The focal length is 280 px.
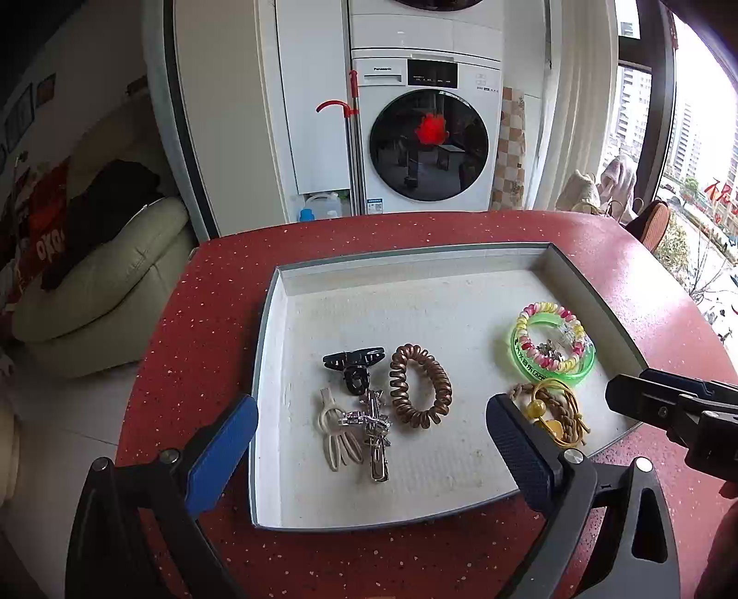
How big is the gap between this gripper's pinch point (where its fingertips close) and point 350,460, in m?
0.064

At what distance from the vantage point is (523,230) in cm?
35.3

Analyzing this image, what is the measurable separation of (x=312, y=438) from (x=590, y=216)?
56.4 centimetres

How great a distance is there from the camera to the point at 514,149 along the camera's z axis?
1021 millimetres

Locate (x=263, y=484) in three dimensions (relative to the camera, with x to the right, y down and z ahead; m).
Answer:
(-0.060, 0.093, 0.128)

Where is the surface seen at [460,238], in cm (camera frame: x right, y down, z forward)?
(11.0, -9.6, 33.6)

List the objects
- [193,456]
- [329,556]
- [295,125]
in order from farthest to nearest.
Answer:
1. [295,125]
2. [329,556]
3. [193,456]

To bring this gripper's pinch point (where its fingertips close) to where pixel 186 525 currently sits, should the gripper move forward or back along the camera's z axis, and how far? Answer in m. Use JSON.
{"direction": "back", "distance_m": 0.090}

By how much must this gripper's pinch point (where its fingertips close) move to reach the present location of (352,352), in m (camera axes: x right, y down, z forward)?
(-0.014, -0.009, 0.066)

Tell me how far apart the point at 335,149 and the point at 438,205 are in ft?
1.680

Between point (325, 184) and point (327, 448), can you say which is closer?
point (327, 448)

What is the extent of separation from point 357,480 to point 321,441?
0.115 feet

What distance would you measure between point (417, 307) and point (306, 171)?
104.1 centimetres

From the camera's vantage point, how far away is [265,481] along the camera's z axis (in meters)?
0.132

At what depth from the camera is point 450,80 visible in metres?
0.770

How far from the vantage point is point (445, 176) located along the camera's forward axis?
107.6cm

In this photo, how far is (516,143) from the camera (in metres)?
1.003

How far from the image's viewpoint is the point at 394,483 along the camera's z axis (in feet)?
0.487

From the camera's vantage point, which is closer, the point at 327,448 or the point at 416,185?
the point at 327,448

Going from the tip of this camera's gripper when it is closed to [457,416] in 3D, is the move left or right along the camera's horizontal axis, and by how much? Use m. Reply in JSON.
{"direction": "right", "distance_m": 0.057}

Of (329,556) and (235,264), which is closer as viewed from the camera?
(329,556)

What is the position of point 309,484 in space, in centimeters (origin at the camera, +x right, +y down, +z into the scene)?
(-3.9, 10.3, 15.0)

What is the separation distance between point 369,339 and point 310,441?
93 millimetres

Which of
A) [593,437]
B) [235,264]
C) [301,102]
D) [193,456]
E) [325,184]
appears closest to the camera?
[193,456]

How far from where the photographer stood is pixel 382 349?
0.203 meters

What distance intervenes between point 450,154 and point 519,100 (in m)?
0.458

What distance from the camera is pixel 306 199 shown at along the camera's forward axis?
3.780 ft
